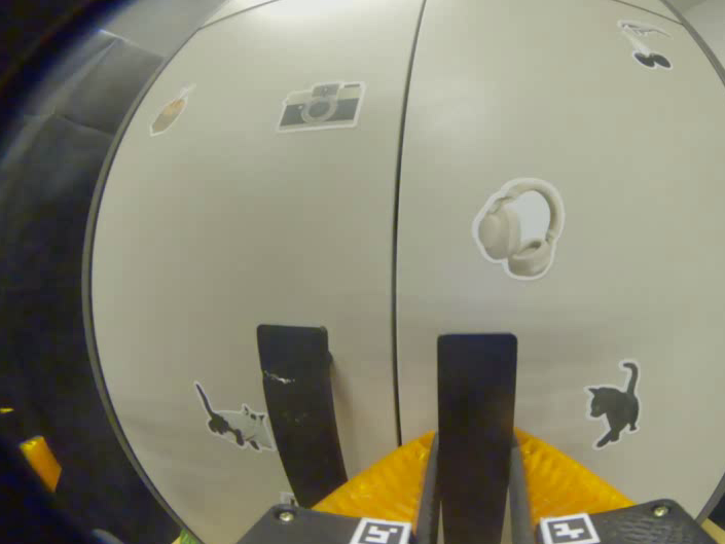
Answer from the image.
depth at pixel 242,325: 16.8 cm
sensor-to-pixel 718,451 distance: 8.8 cm
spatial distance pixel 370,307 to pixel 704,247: 18.5 cm
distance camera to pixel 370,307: 15.0 cm
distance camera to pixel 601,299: 12.3 cm
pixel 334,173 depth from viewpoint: 15.9 cm
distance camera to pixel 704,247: 10.6 cm
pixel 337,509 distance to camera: 7.9 cm
